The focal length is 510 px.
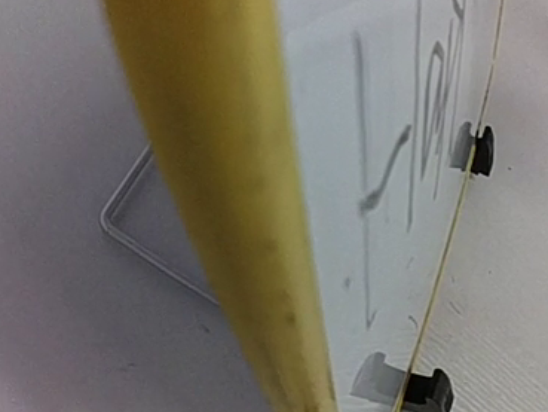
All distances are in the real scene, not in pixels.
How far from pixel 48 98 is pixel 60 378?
14.0cm

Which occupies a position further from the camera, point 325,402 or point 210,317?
point 210,317

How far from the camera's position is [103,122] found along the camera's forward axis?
0.244 m

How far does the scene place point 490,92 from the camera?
0.350m

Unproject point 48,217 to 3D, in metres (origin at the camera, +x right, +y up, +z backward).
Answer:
(-0.101, -0.005, -0.212)

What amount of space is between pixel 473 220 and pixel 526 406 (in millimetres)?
111

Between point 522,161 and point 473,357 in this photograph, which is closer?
point 473,357

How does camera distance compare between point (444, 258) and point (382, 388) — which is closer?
point (382, 388)

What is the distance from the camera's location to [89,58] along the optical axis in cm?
26.2

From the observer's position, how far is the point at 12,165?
0.718 ft

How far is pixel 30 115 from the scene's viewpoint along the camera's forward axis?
235 millimetres

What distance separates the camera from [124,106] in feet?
0.829

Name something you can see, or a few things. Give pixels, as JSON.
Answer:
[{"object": "wire stand", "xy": [149, 229]}]

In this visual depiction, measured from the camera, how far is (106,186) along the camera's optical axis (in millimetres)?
228

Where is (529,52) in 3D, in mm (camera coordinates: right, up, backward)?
(231, 141, -406)

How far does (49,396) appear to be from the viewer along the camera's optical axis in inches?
6.92

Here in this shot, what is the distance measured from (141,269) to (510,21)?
40.7 cm

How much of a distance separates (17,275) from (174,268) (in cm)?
6.9
